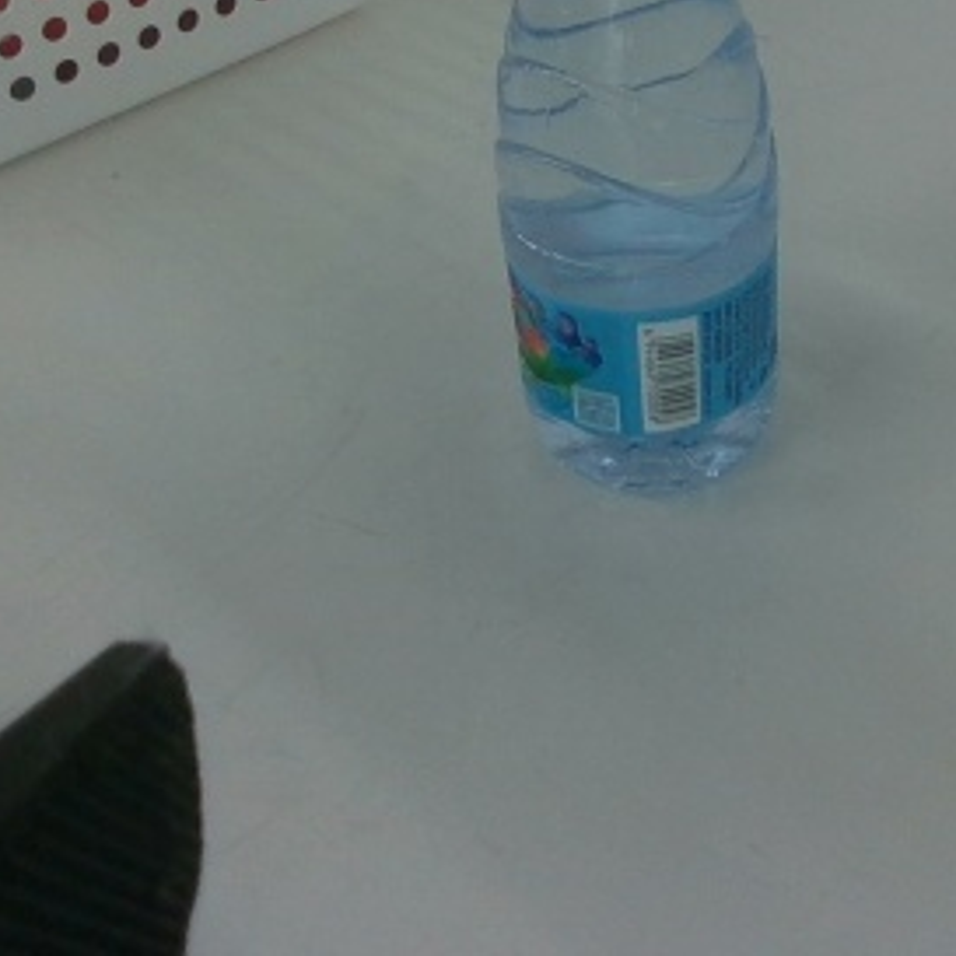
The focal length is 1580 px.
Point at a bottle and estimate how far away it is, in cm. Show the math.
Position in the image: (604, 92)
Endpoints: (499, 136), (772, 136)
Size in pixels = 772 - 499 = 273 px
Actual size ≈ 5.8 cm
Depth = focal length × actual size / size in pixels = 1580 × 5.8 / 273 = 33.6 cm
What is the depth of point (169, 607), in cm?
38.3
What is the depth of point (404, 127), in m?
0.55
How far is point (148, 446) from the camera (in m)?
0.43
